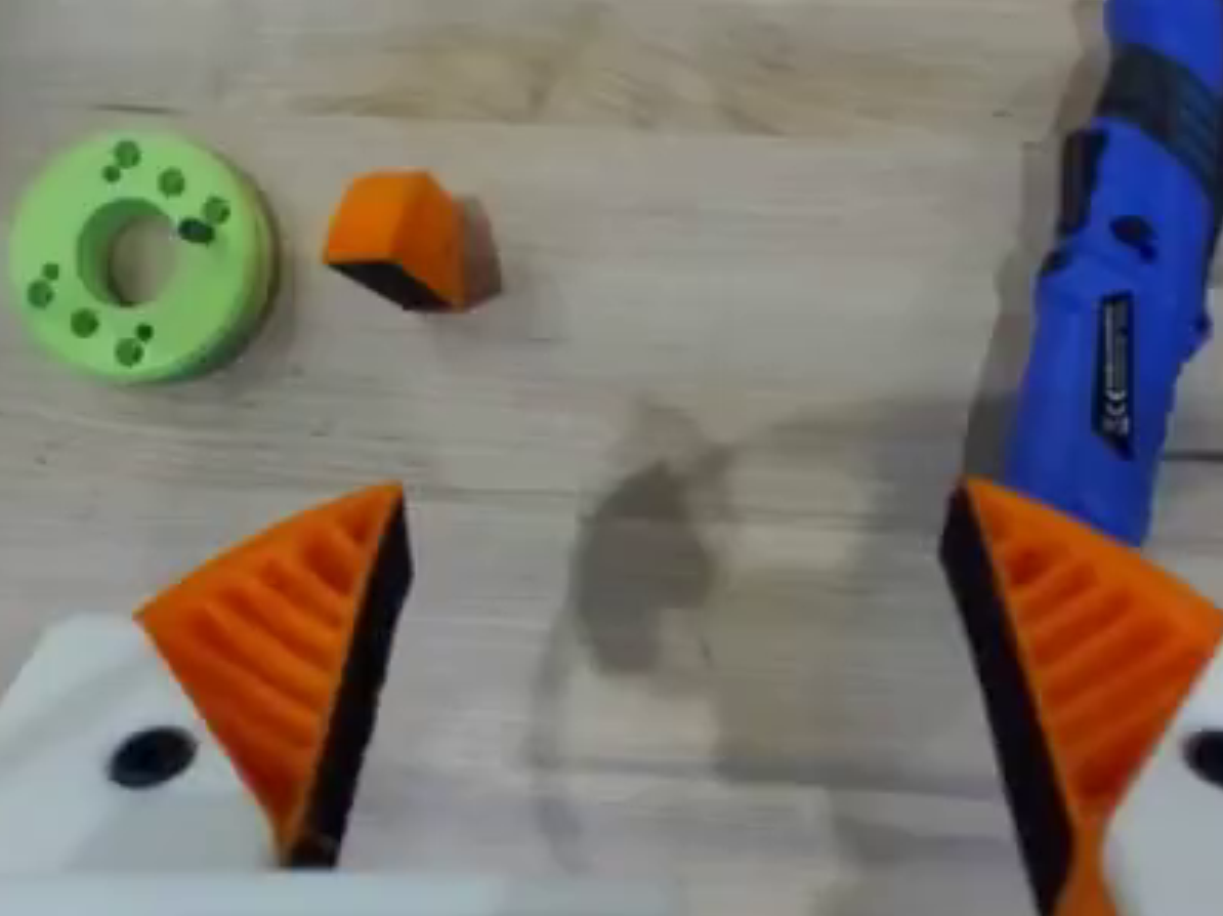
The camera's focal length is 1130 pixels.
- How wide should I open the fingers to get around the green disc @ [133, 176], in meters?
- I'd put it at 0.090 m.
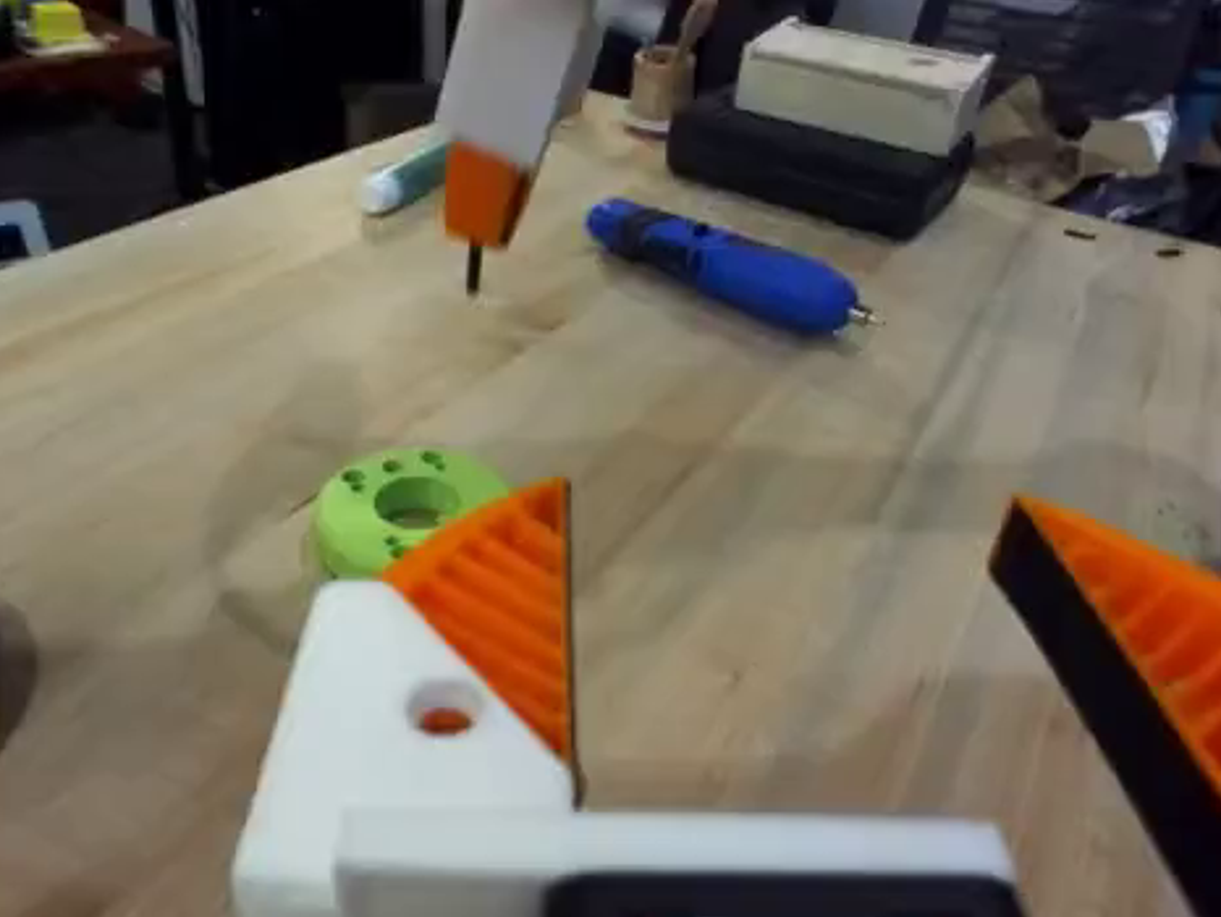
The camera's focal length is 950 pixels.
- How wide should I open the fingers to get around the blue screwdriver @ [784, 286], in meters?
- I'd put it at 0.043 m.
